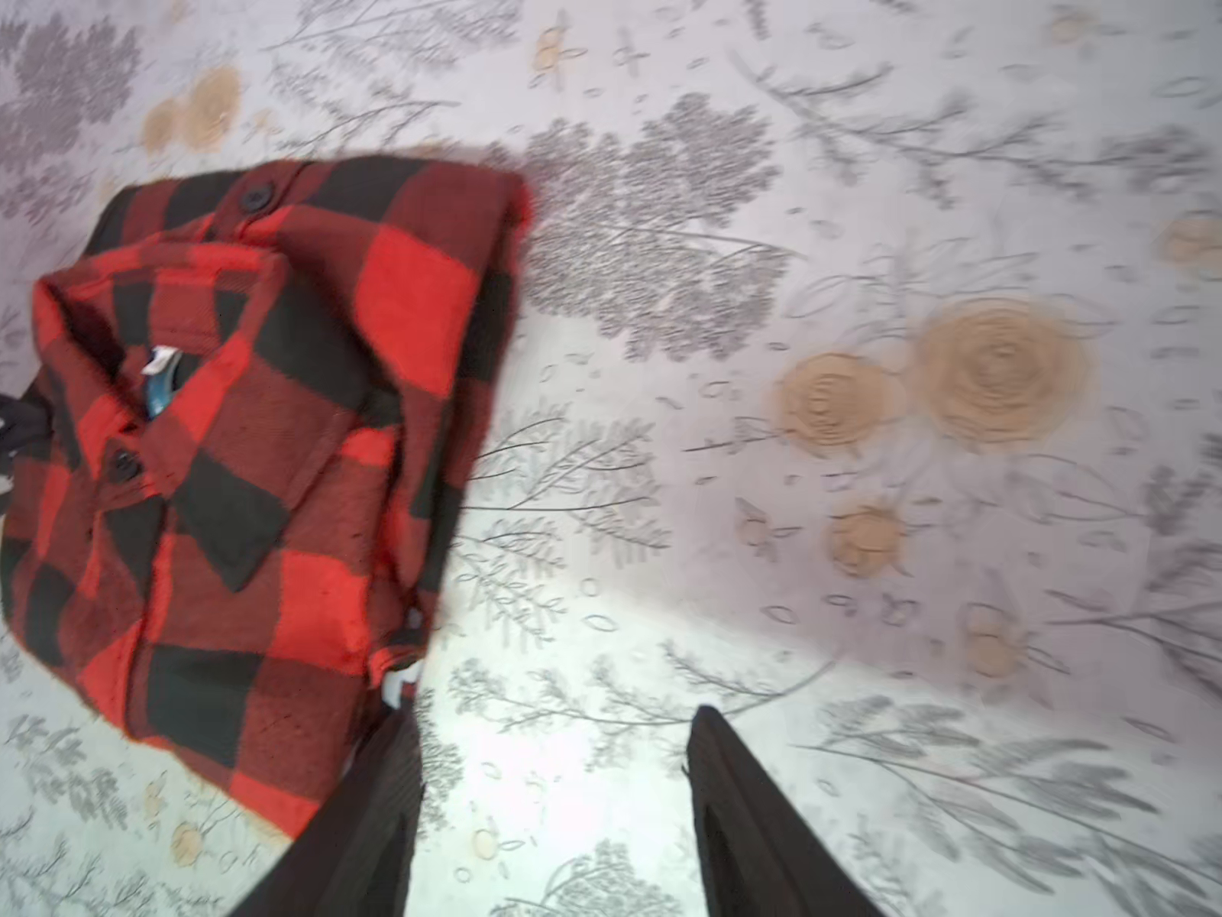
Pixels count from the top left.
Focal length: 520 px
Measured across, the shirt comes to 0.17 metres.
